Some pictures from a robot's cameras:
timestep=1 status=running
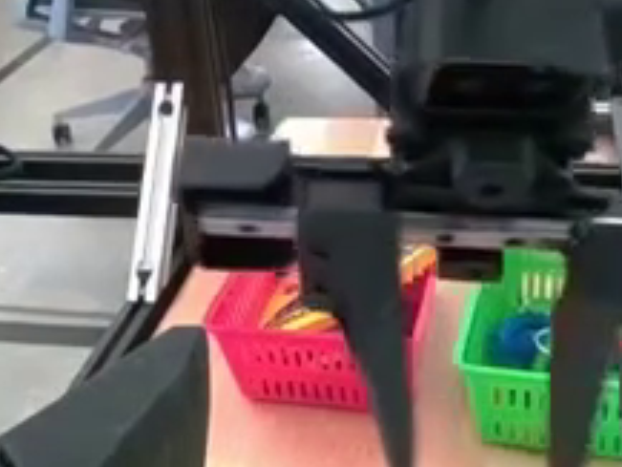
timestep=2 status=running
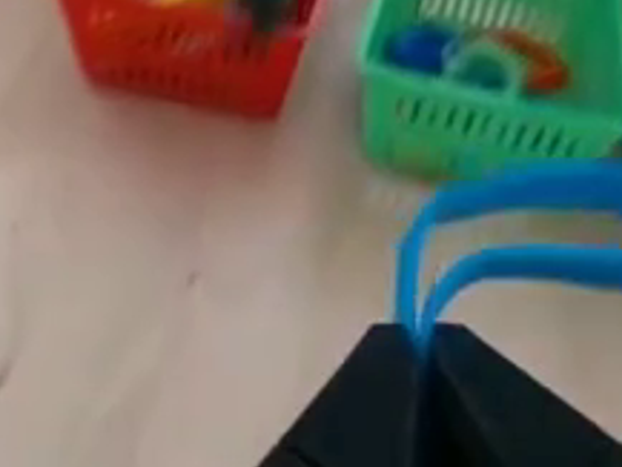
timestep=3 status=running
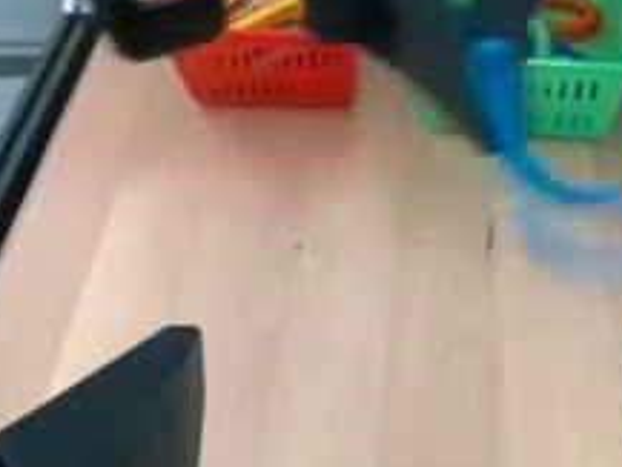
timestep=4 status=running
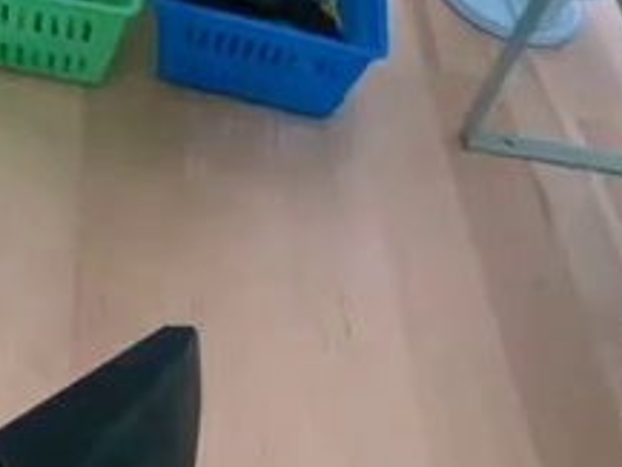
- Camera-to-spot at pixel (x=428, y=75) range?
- 53.5 centimetres
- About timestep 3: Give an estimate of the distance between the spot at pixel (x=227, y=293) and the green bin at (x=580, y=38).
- 25.3 centimetres
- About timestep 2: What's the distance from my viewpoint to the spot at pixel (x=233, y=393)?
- 31.3 centimetres
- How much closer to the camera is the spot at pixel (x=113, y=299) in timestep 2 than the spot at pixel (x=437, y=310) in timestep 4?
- 8.7 centimetres
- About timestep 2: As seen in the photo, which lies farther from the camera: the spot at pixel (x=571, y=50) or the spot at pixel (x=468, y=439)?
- The spot at pixel (x=571, y=50)
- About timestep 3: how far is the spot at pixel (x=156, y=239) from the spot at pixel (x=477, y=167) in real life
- 16.1 centimetres
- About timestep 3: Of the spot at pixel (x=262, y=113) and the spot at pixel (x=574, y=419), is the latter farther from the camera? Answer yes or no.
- No
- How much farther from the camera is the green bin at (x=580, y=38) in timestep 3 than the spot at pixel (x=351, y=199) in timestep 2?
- 13.1 centimetres
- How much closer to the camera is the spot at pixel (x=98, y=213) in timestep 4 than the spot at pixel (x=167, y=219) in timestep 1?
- 21.8 centimetres
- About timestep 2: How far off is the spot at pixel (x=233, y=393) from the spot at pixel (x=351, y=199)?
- 10.9 centimetres
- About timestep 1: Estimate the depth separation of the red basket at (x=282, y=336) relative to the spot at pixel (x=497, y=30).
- 25.1 centimetres
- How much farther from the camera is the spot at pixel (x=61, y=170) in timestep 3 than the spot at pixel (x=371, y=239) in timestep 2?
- 11.6 centimetres
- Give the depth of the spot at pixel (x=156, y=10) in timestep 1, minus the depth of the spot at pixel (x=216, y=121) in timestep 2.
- 20.5 centimetres
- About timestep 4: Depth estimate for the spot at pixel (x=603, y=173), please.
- 52.1 centimetres
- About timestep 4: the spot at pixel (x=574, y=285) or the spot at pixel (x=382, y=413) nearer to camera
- The spot at pixel (x=382, y=413)
